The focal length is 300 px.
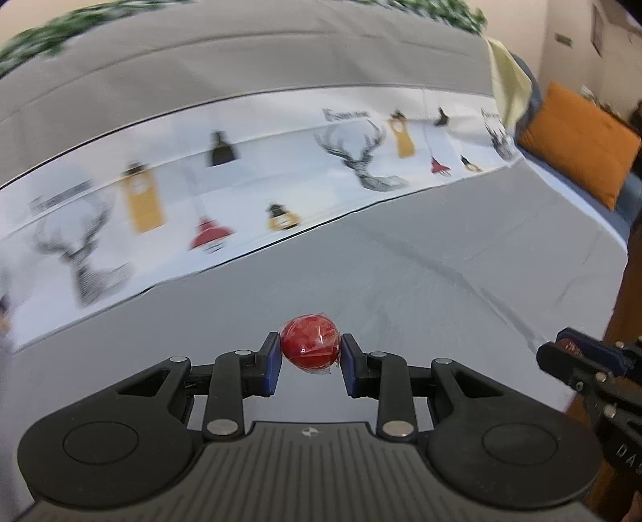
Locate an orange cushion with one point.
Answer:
(577, 140)

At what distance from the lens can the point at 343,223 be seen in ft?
1.781

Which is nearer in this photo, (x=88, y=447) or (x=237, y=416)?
(x=88, y=447)

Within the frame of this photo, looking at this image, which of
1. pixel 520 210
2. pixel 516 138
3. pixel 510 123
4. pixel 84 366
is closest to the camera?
pixel 84 366

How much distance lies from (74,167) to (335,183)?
1.709 feet

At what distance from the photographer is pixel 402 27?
1.806 ft

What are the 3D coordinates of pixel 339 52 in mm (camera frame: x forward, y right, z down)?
(517, 58, -461)

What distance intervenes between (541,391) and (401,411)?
39.0 centimetres

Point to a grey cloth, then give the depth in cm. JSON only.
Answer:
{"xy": [401, 281], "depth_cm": 44.3}

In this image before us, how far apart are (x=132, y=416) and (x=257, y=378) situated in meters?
0.047

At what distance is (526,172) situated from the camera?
0.779 meters

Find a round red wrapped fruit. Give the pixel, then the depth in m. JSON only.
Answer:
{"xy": [308, 347], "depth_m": 0.132}

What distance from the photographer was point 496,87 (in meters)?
0.773

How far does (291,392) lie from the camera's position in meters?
0.318

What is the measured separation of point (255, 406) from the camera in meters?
0.304

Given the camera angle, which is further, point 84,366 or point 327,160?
point 327,160

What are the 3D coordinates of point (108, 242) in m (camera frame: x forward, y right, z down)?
(0.438, -0.362, -0.045)

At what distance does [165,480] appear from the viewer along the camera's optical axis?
0.131 ft

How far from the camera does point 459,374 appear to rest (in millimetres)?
84

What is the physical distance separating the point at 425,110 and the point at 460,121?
156 millimetres
